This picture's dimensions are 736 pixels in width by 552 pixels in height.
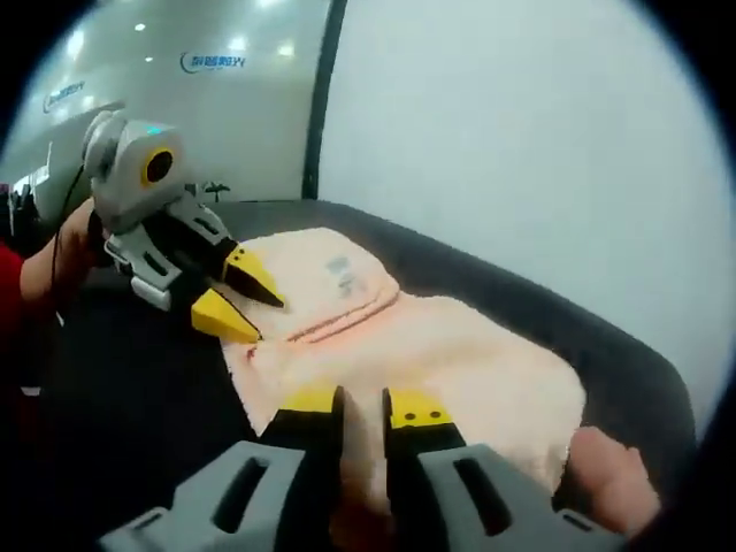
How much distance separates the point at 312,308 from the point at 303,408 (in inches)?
4.27

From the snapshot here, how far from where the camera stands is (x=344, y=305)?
7.64 inches

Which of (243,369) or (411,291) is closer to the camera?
(243,369)

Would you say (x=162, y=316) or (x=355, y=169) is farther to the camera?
(x=355, y=169)

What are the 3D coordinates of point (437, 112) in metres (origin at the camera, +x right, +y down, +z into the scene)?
(0.167, -0.385, 0.461)

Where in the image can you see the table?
(598, 346)

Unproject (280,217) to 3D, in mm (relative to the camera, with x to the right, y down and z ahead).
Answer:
(-195, -131, 516)

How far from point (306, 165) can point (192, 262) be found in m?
0.834

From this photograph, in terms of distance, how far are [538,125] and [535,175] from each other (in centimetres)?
10.1

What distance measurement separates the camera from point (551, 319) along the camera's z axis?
25.9cm

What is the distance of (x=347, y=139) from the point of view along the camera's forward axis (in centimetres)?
71.8

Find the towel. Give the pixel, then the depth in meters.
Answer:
(460,358), 0.147 meters

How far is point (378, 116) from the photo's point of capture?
597 millimetres

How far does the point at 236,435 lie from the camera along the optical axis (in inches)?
3.73

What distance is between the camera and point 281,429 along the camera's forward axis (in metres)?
0.068

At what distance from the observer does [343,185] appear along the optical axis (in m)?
0.781

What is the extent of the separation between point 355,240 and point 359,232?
62mm

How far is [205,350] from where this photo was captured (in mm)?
145

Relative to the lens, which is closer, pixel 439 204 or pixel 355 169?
pixel 439 204
